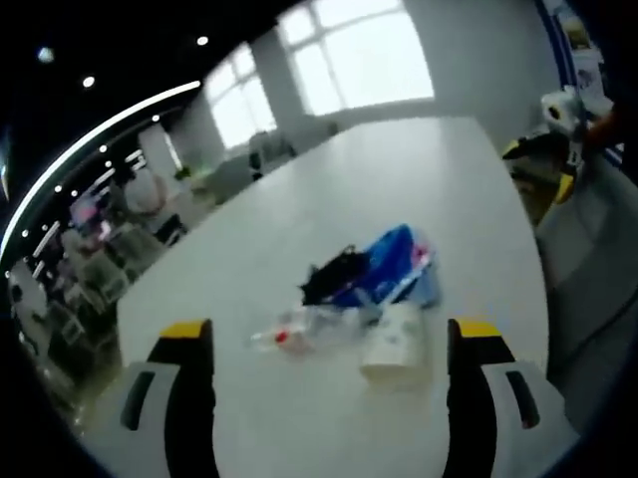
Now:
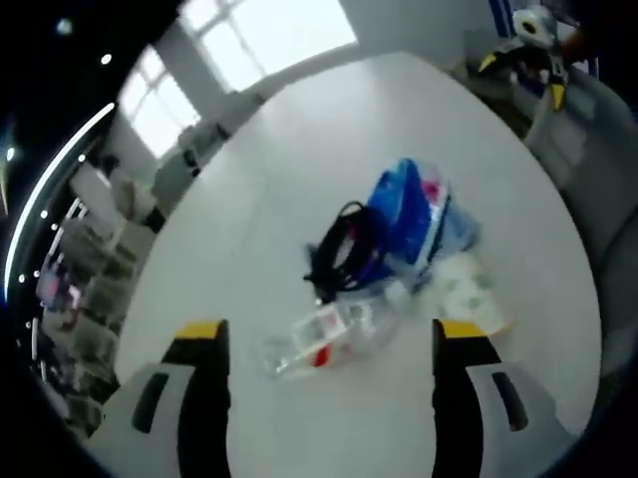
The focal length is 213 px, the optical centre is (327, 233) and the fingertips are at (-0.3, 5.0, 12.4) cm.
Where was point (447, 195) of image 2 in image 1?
[428, 262]
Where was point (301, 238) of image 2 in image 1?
[312, 259]
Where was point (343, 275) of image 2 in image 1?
[322, 291]
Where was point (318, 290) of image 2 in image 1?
[302, 295]
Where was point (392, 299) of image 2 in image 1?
[346, 320]
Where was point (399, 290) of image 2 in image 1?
[353, 315]
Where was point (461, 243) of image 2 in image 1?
[422, 301]
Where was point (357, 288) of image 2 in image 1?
[329, 304]
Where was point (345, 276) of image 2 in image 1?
[323, 292]
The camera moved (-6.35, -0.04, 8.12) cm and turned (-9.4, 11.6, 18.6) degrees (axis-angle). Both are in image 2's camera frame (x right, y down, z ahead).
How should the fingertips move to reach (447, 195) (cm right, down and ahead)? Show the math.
In image 1: (428, 262)
Lens distortion: too large to triangulate
Estimated depth ≈ 24.1 cm
Right of the camera ≈ 15.4 cm
Down from the camera ≈ -4.9 cm
From the fingertips = (right, down, depth) − fingertips = (15.4, -4.9, 24.1) − (-0.3, 5.0, 12.4) = (15.7, -9.9, 11.7) cm
Between the fingers? no
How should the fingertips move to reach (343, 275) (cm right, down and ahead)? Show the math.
In image 1: (322, 291)
Lens distortion: small
Corrected for the turn = (322, 291) rotated by (9.4, -11.6, -18.6) degrees = (293, 261)
Parallax in x = 293 − 343 = -50 px
Pixels from centre = 293 − 327 = -34 px
Depth = (focal length × move right − pixels from centre × move ahead) ÷ parallax = (213 × (-6.35) − (-34) × 8.12) ÷ (-50) = (-1352.55 − (-276.08)) ÷ (-50) = -1076.47 ÷ (-50) = 21.5 cm
Right of the camera = (x − centre x) × depth ÷ focal length = (343 − 327) × 21.5 ÷ 213 = 1.6 cm
Down from the camera = (y − centre y) × depth ÷ focal length = (275 − 233) × 21.5 ÷ 213 = 4.2 cm
From the fingertips = (right, down, depth) − fingertips = (1.6, 4.2, 21.5) − (-0.3, 5.0, 12.4) = (1.9, -0.8, 9.1) cm
Between the fingers? no
